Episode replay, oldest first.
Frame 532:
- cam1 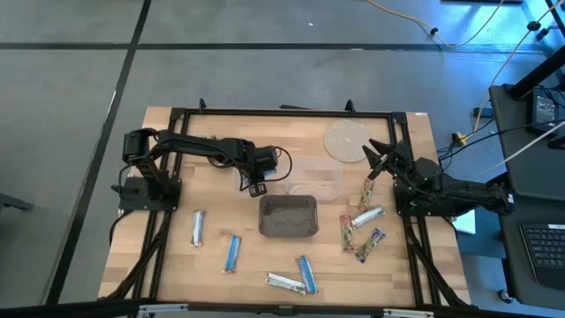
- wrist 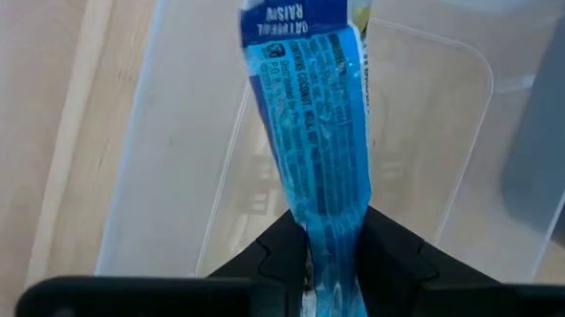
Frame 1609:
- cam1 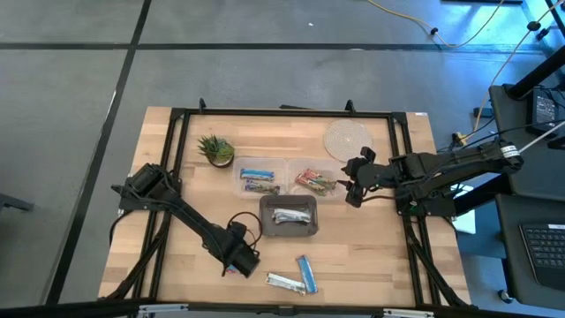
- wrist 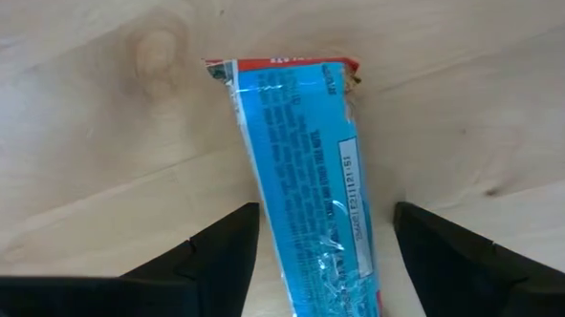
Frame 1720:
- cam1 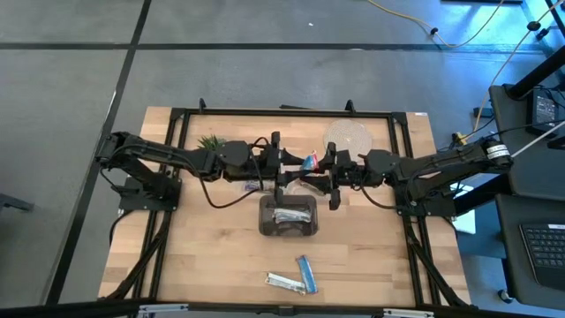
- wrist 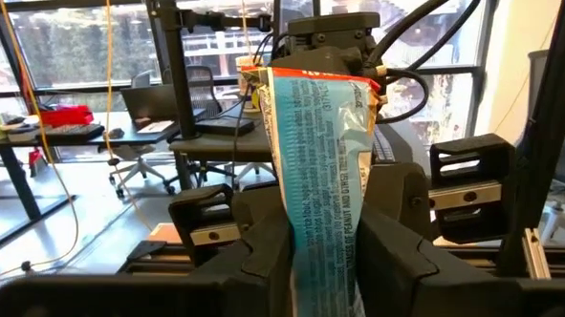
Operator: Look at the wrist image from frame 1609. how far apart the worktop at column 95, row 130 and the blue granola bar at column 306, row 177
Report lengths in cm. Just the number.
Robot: 7.9
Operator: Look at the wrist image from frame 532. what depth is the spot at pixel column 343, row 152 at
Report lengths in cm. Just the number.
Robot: 7.2
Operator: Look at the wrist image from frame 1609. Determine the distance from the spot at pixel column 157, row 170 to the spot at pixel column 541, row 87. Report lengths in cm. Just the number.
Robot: 13.3
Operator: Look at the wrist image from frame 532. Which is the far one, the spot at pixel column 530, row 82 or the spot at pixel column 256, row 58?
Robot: spot at pixel column 530, row 82
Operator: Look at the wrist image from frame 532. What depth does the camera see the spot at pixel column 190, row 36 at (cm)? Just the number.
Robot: 16.8
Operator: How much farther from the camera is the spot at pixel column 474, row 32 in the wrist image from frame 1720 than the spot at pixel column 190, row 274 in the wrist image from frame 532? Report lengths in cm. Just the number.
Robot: 258.5
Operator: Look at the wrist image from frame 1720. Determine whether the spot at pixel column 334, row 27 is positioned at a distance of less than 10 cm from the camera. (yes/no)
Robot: No.
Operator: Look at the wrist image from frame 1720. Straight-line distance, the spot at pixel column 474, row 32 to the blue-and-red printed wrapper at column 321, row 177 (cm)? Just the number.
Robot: 339.5
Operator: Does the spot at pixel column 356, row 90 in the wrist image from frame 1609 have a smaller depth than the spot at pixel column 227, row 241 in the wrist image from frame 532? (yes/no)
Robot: Yes.
